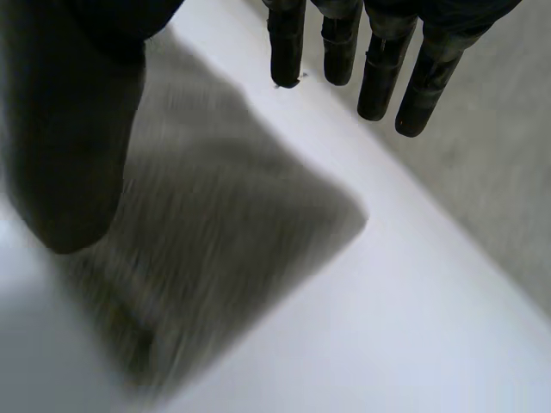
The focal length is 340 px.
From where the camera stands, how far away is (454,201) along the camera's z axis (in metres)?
0.587

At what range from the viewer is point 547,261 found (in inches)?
20.86

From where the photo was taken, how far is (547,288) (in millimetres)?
536

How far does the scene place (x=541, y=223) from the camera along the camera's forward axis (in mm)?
526
